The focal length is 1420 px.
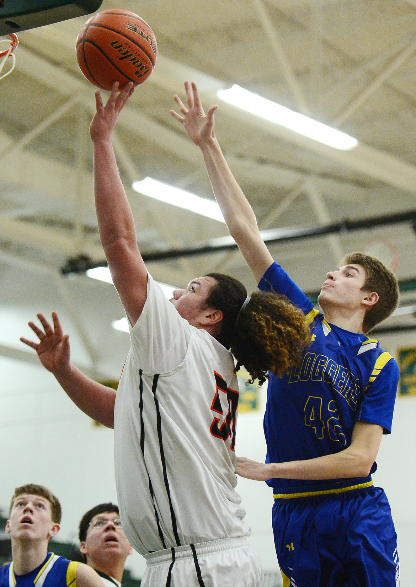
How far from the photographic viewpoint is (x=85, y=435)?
34045 mm

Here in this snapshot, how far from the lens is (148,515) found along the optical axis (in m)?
5.25

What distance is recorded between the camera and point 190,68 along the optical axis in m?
18.9

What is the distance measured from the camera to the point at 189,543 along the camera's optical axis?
5.28 m

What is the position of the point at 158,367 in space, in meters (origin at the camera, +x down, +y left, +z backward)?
(0.28, 0.19, -5.33)

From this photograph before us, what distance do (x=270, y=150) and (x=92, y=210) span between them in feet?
13.0

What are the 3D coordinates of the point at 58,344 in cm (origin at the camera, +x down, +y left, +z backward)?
(25, 72, -687)

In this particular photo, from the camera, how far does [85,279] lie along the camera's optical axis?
35120 millimetres

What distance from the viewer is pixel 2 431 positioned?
3629 centimetres

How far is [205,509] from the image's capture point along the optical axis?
210 inches

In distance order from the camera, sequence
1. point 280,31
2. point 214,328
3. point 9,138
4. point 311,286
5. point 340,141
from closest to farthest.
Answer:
1. point 214,328
2. point 340,141
3. point 280,31
4. point 9,138
5. point 311,286

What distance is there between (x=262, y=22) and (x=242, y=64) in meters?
4.52

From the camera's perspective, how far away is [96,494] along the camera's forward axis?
3245 cm

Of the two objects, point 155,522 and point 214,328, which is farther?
point 214,328

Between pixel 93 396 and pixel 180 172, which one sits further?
pixel 180 172

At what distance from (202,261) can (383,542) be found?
22472 millimetres

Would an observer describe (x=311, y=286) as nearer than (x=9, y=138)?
No

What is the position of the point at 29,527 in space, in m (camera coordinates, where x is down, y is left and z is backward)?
(1.62, 1.23, -9.76)

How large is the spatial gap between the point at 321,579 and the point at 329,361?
1.03m

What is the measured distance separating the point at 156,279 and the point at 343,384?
21742 millimetres

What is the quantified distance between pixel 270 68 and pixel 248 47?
2.75 ft

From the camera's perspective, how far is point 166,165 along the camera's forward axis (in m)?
27.1

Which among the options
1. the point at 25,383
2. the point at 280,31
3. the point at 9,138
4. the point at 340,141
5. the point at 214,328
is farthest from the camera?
the point at 25,383
